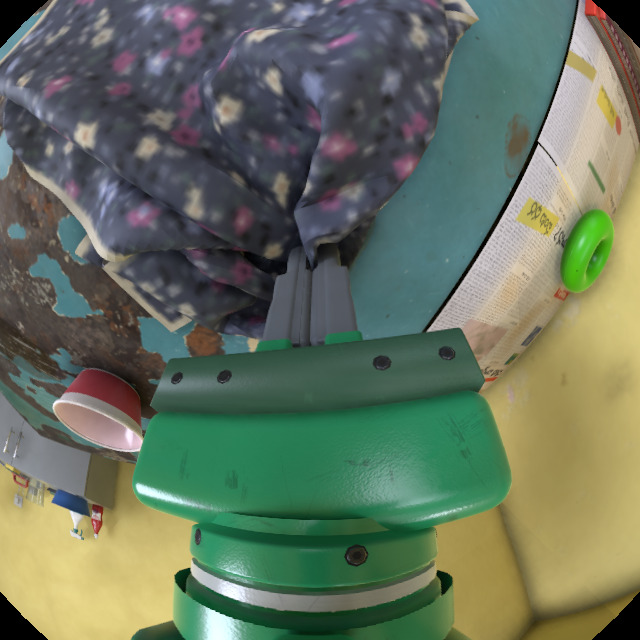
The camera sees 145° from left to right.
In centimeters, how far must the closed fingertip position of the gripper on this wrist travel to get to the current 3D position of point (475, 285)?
13.9

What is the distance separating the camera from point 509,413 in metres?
0.304

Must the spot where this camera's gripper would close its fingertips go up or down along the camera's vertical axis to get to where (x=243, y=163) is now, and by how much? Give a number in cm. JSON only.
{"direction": "up", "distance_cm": 3.8}

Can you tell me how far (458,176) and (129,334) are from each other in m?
0.264

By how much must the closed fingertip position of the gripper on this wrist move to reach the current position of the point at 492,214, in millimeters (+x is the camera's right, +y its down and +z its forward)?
(134, -47, 0)

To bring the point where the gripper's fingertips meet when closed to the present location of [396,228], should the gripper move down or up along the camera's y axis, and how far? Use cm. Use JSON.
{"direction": "up", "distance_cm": 2.5}

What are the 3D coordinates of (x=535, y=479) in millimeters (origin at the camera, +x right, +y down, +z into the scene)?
(320, 237, 223)

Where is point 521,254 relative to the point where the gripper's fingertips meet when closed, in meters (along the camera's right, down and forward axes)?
(0.182, -0.025, 0.021)

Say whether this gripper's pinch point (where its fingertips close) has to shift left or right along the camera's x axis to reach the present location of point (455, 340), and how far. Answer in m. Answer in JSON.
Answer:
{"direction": "right", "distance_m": 0.039}

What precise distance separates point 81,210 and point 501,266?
30.5 centimetres

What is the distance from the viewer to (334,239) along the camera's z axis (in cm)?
11.2

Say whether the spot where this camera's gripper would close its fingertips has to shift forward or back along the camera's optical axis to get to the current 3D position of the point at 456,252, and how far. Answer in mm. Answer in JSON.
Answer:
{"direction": "forward", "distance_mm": 19}

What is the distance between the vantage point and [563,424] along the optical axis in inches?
8.37

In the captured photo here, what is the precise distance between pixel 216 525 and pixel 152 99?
163 mm

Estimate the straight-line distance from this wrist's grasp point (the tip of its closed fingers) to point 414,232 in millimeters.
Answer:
69

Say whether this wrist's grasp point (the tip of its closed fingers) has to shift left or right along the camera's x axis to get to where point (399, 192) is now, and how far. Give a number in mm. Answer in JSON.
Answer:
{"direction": "right", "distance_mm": 49}

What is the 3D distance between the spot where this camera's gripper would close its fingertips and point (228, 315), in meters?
0.064

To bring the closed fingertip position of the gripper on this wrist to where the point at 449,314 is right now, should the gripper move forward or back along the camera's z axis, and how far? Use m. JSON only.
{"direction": "forward", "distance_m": 0.055}

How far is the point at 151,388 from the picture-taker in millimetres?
207

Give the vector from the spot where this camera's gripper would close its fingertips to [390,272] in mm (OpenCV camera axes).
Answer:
(52, 0, 22)
